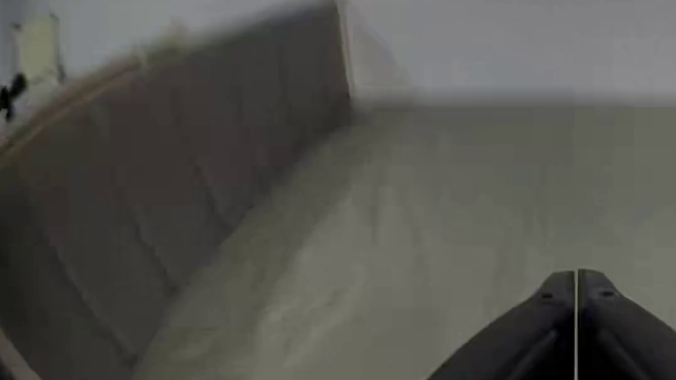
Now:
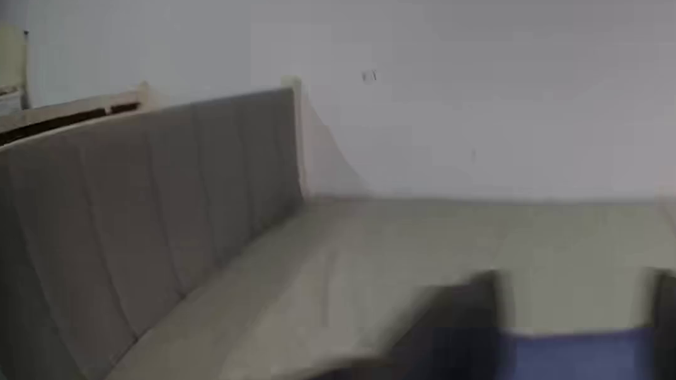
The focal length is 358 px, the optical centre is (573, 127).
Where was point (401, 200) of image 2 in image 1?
[457, 105]
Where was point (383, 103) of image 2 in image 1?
[432, 3]
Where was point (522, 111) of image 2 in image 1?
[588, 5]
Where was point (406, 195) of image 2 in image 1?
[461, 99]
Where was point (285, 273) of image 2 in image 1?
[333, 200]
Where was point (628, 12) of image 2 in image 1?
out of view
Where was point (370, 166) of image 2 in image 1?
[422, 71]
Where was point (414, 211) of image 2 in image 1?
[471, 117]
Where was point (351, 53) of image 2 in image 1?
out of view
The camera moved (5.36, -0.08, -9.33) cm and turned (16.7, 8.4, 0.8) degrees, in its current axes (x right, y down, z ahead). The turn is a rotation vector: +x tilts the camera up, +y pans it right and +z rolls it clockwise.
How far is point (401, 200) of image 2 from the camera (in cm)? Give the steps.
Match in image 1: (457, 105)
Lens distortion: too large to triangulate
Estimated depth ≈ 106.9 cm
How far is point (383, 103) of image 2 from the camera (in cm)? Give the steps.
Match in image 1: (432, 3)
Lens distortion: too large to triangulate
Estimated depth ≈ 104.5 cm
